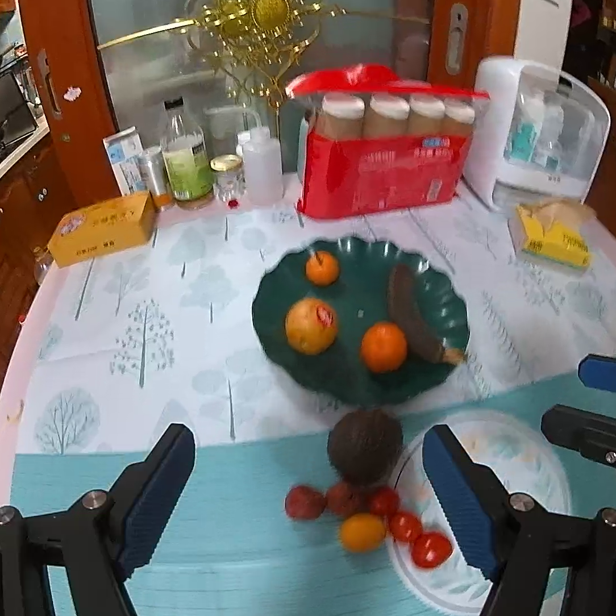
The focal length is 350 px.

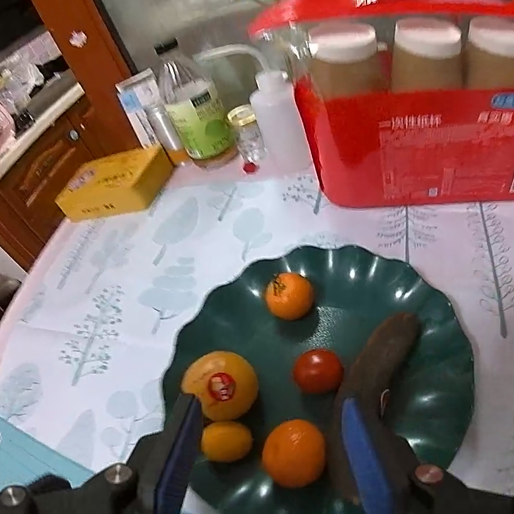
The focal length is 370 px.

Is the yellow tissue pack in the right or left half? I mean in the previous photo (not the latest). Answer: right
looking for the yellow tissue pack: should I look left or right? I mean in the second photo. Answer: left
